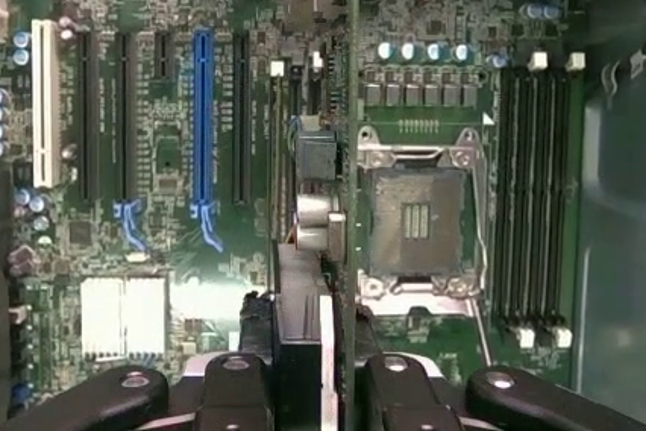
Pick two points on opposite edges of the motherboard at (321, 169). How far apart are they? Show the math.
Actual size ≈ 30.4 cm
Opposite edges: (15, 177), (577, 163)
Size in pixels = √((577 − 15)² + (177 − 163)²) = 562 px
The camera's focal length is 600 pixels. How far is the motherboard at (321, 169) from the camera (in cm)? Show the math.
Distance from the camera = focal length × actual size ÷ size in pixels = 600 × 30.4 ÷ 562 = 32.5 cm
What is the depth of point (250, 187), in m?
0.321
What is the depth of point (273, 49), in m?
0.319
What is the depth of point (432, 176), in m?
0.323
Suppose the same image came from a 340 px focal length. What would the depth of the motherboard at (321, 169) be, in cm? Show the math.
Distance from the camera = focal length × actual size ÷ size in pixels = 340 × 30.4 ÷ 562 = 18.4 cm
